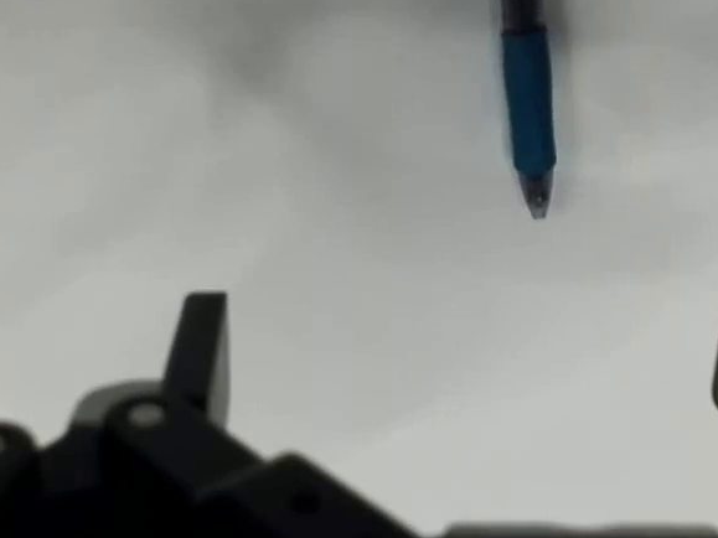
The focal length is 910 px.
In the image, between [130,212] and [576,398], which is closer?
[130,212]

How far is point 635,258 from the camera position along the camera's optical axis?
0.268 meters

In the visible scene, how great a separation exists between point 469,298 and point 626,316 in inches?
1.85

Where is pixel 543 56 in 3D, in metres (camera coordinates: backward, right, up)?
(-0.230, 0.046, 0.054)

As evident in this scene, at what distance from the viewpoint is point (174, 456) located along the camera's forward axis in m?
0.107

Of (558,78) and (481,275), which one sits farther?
(481,275)

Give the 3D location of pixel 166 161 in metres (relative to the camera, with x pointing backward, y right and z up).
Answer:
(-0.254, -0.055, 0.030)

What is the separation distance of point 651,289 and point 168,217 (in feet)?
0.469

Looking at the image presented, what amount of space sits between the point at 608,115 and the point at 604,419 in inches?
4.08

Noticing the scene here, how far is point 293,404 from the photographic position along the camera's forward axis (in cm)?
29.7

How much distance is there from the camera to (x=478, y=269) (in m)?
0.271

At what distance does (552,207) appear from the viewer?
0.852 ft

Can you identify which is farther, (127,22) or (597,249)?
(597,249)

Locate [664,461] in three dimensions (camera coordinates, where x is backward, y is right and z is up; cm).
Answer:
(-30.6, 9.8, -6.2)

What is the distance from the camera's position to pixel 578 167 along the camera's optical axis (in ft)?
0.831

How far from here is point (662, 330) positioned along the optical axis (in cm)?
28.0

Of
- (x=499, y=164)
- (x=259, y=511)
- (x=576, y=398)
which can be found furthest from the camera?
(x=576, y=398)

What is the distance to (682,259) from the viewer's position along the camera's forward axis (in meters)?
0.268

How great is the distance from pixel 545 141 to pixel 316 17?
0.223 feet

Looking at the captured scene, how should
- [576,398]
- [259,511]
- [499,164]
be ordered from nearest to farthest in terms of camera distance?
[259,511]
[499,164]
[576,398]

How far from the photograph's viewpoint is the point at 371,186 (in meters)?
0.257

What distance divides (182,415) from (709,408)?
224mm

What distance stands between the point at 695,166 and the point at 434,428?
0.115 m
